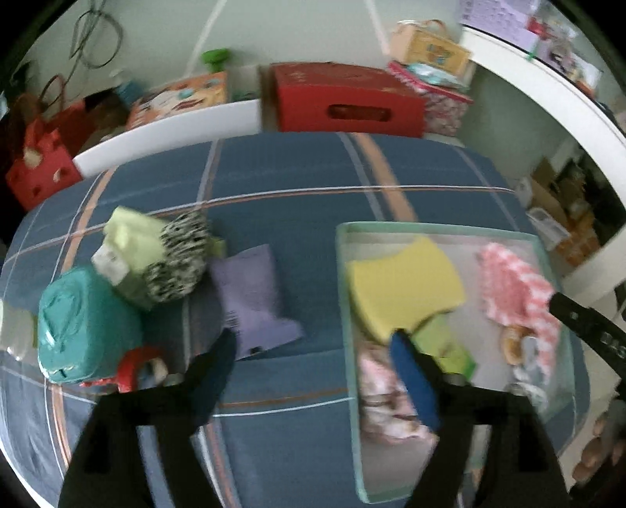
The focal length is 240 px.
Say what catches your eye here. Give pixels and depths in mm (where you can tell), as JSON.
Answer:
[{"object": "purple pouch", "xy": [254, 297], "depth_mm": 172}, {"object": "spotted scrunchie", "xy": [180, 258], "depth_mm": 171}, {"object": "tray", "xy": [344, 297], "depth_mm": 176}, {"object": "light green pack", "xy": [133, 246], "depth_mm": 208}, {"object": "red tape ring", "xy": [137, 364]}, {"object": "blue checked table", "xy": [297, 219], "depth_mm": 245}]

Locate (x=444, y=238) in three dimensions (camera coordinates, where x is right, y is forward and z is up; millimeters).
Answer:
(143, 229, 33)

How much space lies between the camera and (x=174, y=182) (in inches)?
10.45

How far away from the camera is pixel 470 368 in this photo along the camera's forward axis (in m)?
0.154

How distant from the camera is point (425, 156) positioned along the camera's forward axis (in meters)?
0.333

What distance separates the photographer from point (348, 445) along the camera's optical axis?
0.148m

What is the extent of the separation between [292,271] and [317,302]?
3.7 centimetres

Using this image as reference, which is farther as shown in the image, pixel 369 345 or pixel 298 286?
pixel 298 286

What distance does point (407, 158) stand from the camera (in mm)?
321

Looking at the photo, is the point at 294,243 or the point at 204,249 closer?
the point at 204,249

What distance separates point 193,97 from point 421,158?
1.483ft

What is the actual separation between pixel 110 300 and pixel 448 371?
258mm

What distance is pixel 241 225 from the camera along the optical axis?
0.776 feet

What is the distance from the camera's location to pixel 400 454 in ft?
0.467

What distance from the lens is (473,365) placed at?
15.6 cm

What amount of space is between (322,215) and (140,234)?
0.203 m

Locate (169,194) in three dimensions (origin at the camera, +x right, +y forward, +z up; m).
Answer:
(-0.178, 0.254, 0.093)

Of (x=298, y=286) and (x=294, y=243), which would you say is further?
(x=294, y=243)
